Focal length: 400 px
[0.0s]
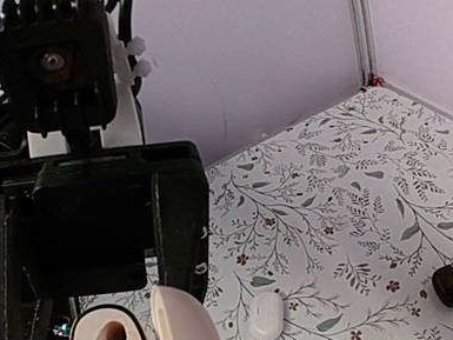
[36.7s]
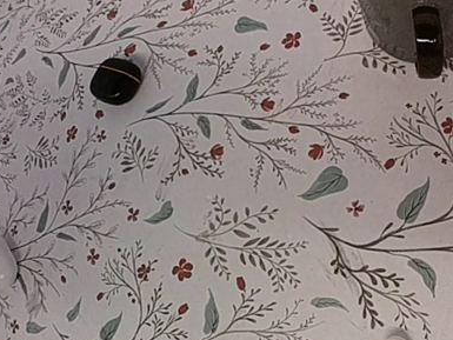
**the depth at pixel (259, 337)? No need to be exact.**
25 cm

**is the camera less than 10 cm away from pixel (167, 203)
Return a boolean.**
false

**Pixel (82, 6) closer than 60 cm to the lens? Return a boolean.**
true

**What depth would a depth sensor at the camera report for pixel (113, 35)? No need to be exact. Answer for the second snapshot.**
41 cm

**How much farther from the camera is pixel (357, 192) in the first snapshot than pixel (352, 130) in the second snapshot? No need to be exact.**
31 cm

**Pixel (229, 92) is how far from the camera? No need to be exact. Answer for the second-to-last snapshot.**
77 cm

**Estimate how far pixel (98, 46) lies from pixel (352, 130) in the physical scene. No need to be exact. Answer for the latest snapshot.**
30 cm

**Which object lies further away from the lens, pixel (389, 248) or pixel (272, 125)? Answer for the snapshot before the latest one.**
pixel (272, 125)

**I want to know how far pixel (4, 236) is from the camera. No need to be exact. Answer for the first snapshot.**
13 cm

